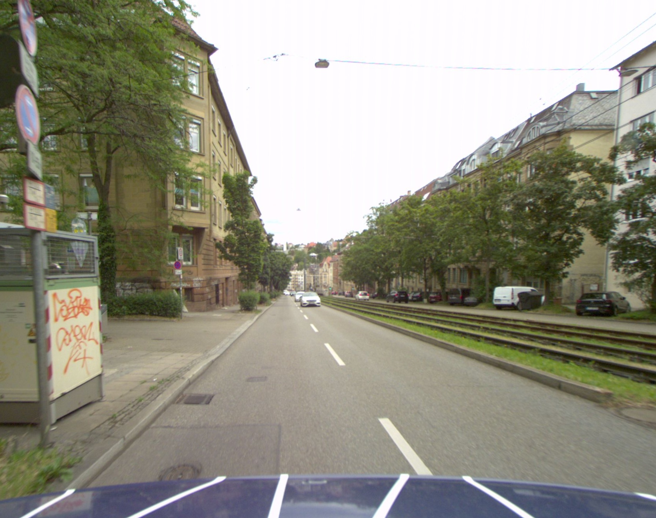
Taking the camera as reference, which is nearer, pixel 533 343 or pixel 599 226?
pixel 533 343

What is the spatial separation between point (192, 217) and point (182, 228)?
3.52m

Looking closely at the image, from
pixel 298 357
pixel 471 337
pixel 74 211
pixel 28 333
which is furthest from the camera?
pixel 471 337

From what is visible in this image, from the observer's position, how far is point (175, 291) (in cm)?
2040

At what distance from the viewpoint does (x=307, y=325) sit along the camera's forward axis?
706 inches

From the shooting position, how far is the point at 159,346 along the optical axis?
31.3 feet

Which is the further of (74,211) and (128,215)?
(128,215)

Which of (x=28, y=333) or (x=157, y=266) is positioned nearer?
(x=28, y=333)

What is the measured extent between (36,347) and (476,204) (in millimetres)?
31351

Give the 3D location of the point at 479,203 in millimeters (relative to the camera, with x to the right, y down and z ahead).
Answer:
(11566, -4252, 30563)

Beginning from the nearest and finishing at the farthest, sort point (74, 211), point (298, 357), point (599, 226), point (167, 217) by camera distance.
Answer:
point (298, 357), point (74, 211), point (167, 217), point (599, 226)

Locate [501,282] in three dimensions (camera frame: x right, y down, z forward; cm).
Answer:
(1467, 221, 3308)

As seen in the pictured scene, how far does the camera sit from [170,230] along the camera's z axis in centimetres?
1954

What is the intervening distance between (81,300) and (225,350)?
600 centimetres

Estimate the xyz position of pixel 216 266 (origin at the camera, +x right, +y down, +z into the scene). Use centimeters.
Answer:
(-868, 60, 2639)

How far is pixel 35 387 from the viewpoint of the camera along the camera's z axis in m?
2.97

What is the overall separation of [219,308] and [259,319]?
7814mm

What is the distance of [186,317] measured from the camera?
18139 mm

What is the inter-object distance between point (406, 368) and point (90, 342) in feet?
20.4

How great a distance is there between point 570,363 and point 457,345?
106 inches

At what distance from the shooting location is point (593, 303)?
21.8m

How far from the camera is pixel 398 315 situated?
2426cm

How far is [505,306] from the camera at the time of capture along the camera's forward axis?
29105 millimetres
